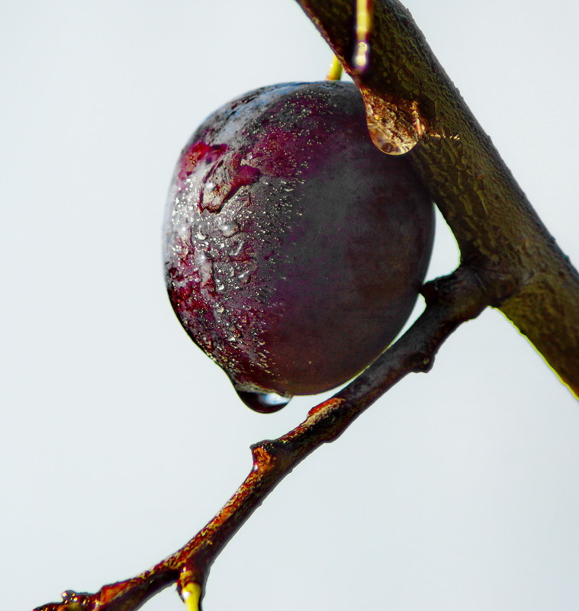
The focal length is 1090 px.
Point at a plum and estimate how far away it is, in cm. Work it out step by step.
Pixel: (294, 241)
Opposite edges: (278, 408), (297, 83)
Apparent span = sqrt((297 - 278)**2 + (408 - 83)**2) = 326 px
Real span ~ 3.4 cm
Distance from the camera = focal length * real span / apparent span = 1090 * 3.4 / 326 = 11.4 cm
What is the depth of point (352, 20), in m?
0.10
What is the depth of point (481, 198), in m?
0.11
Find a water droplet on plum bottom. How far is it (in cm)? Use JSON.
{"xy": [263, 400], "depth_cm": 13.0}
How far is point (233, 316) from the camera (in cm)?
11.7
